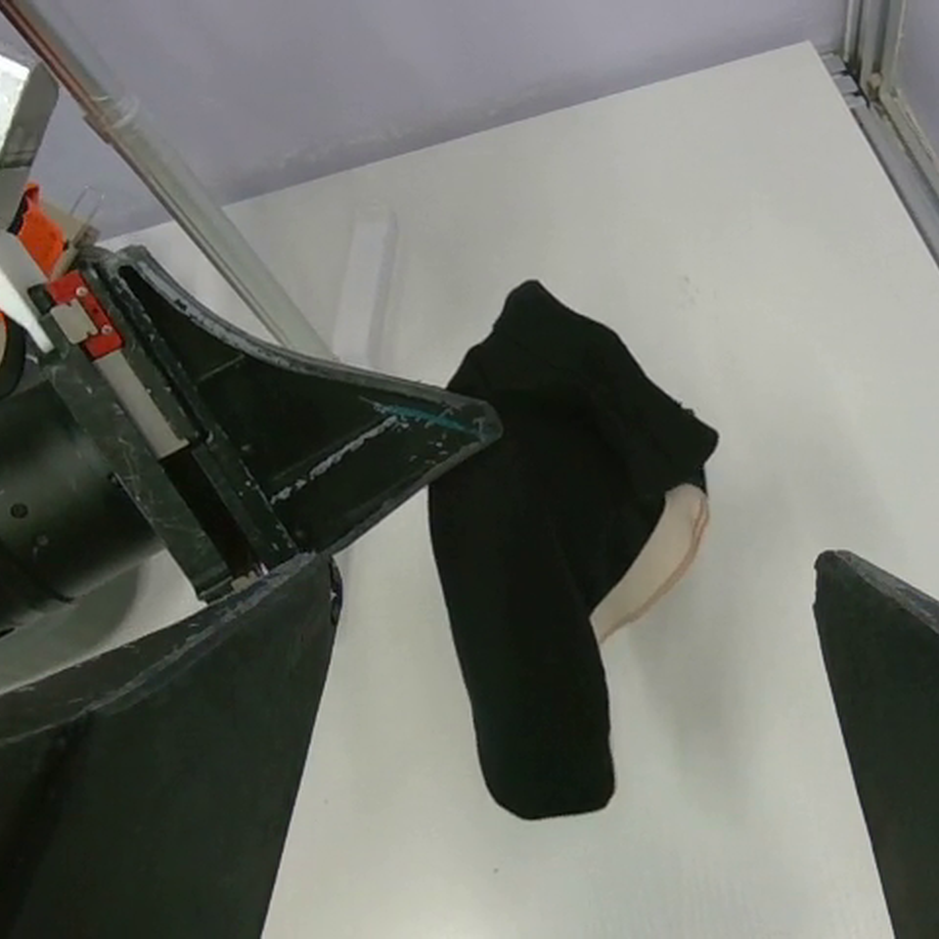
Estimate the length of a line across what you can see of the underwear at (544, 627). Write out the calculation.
Actual size ≈ 17.6 cm
Edges: (511, 812), (601, 324)
Size in the image = √((601 - 511)² + (812 - 324)²) = 496 px
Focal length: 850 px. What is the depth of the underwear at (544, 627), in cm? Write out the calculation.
Depth = focal length × actual size / size in the image = 850 × 17.6 / 496 = 30.2 cm
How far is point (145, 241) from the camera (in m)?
0.756
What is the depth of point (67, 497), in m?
0.213
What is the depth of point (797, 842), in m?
0.426
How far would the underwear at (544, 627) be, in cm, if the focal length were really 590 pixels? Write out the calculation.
Depth = focal length × actual size / size in the image = 590 × 17.6 / 496 = 20.9 cm
